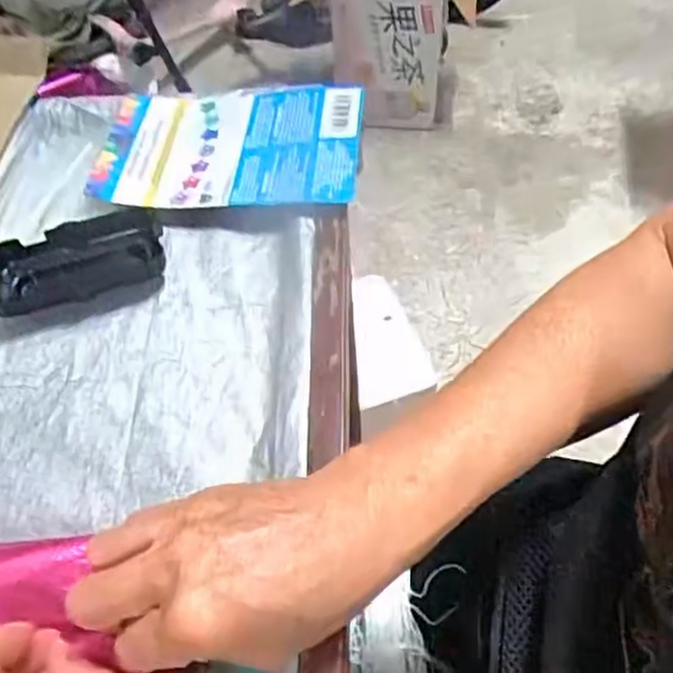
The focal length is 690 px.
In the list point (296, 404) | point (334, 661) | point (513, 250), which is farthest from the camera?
point (513, 250)

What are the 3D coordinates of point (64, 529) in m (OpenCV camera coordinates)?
(-0.142, 0.100, 0.360)

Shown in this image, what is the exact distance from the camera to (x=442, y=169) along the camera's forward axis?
4.800ft

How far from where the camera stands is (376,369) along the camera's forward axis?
119.1 centimetres

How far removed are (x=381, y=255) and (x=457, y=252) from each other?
0.153 m

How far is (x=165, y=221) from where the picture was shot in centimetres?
46.9

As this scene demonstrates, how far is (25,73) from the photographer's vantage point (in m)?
0.539

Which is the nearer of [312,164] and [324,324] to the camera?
[324,324]

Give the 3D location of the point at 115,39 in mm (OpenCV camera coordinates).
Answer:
(-510, -685, 1597)

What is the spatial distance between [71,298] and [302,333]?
0.508 ft

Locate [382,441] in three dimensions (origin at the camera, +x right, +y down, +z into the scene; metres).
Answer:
(0.021, 0.047, 0.310)

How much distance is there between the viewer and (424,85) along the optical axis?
1.484m

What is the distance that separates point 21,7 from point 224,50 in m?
0.521

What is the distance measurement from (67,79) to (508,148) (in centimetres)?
103.0

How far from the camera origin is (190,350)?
416 mm

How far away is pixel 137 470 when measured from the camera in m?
0.375

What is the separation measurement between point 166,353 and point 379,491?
18.1 cm

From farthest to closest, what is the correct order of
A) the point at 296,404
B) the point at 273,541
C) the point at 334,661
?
1. the point at 296,404
2. the point at 334,661
3. the point at 273,541

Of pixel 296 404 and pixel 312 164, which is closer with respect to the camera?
pixel 296 404

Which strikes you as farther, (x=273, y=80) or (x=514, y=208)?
(x=273, y=80)

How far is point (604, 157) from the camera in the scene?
1.517 meters

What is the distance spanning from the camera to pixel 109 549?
0.962ft

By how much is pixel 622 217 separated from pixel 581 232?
0.288 feet
